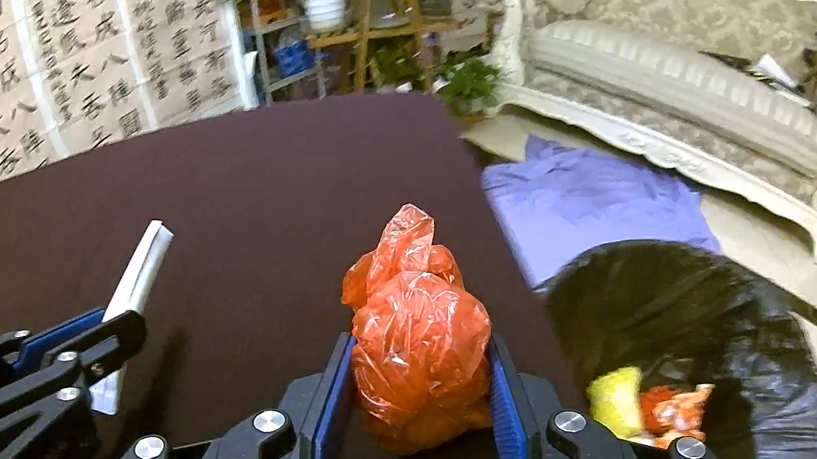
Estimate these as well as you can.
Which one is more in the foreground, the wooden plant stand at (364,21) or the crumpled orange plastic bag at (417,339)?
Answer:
The crumpled orange plastic bag
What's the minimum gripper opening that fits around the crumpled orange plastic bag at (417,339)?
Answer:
~3.7cm
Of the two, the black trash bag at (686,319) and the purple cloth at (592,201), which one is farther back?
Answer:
The purple cloth
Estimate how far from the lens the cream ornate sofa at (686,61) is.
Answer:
~114.1cm
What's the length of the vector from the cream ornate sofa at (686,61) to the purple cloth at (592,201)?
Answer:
~65.7cm
